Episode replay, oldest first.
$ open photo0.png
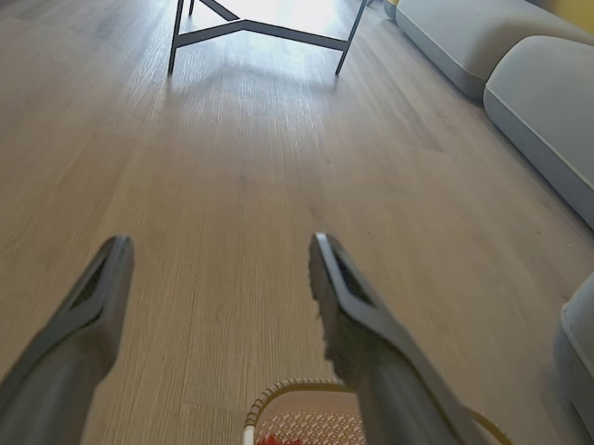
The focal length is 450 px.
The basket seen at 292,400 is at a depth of 0.5 m.
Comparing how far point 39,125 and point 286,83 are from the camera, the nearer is point 39,125.
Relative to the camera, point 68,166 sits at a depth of 0.8 m.
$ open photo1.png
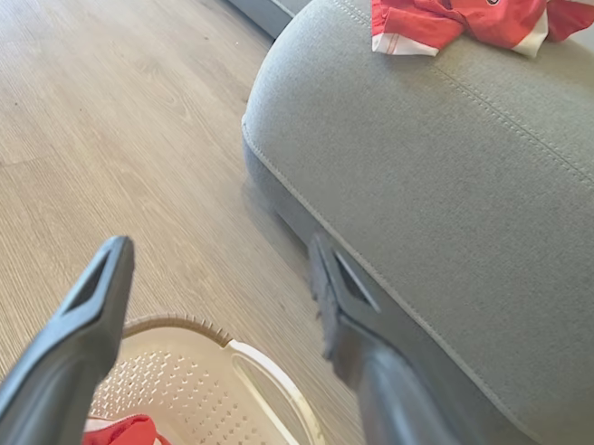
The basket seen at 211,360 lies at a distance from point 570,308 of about 0.3 m.
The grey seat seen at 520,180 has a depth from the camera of 0.4 m.
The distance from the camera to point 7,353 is 0.4 m.
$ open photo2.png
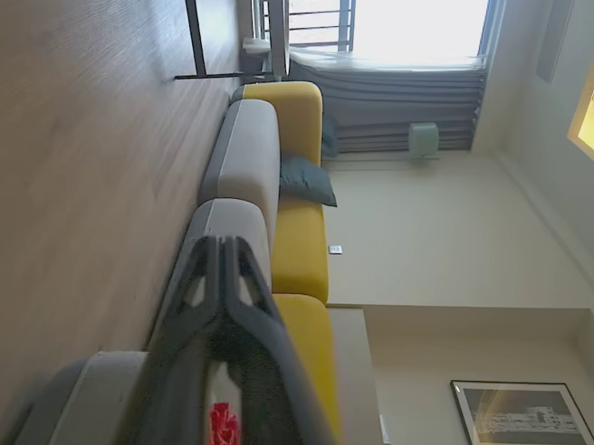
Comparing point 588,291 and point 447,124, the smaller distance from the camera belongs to point 588,291.
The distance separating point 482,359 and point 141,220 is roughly 2.3 m.
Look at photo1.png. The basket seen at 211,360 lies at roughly 0.4 m from the camera.
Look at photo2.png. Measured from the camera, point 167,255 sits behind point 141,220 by 0.3 m.
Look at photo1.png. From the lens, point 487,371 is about 0.5 m away.
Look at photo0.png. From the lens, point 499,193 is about 1.3 m away.
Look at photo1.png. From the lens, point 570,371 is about 0.4 m away.
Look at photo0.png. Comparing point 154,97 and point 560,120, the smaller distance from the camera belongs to point 154,97.
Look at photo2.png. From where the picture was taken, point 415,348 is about 2.9 m away.
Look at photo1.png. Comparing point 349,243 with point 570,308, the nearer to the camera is point 570,308.
